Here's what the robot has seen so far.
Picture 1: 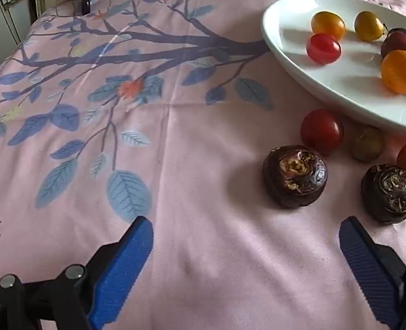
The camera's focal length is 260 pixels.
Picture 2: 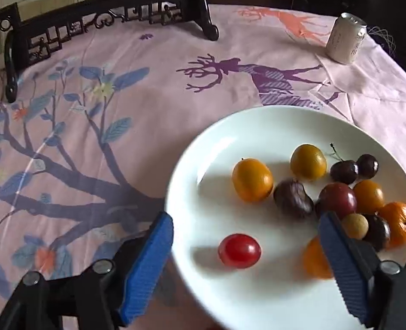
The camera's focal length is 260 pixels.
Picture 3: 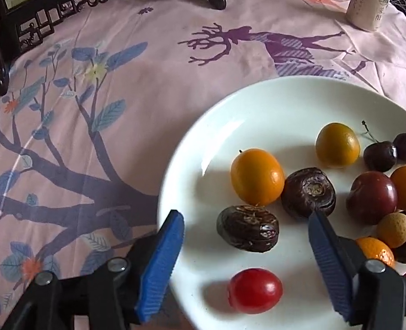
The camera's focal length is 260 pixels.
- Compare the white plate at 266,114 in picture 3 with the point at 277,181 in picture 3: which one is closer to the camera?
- the point at 277,181 in picture 3
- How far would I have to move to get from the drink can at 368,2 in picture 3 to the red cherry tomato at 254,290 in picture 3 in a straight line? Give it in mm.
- 432 mm
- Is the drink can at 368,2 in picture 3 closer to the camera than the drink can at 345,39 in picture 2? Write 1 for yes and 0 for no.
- 1
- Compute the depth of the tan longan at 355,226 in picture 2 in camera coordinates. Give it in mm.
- 186 mm
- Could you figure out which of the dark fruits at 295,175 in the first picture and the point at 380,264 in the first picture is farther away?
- the dark fruits at 295,175 in the first picture
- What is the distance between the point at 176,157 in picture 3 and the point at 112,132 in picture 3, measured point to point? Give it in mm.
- 94 mm
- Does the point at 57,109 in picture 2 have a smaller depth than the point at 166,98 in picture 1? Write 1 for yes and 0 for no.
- 0
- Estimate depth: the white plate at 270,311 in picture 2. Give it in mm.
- 181 mm
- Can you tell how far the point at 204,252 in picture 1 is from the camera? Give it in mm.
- 143 mm
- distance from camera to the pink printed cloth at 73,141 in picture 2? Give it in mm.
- 288 mm
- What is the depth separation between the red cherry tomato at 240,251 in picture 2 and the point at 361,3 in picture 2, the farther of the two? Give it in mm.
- 686 mm
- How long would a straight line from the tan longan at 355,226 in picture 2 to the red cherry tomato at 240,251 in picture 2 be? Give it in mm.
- 97 mm
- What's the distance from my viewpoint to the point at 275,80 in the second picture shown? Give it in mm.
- 364 mm
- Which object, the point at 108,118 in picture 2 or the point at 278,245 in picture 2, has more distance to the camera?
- the point at 108,118 in picture 2
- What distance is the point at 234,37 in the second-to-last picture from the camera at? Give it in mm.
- 452 mm
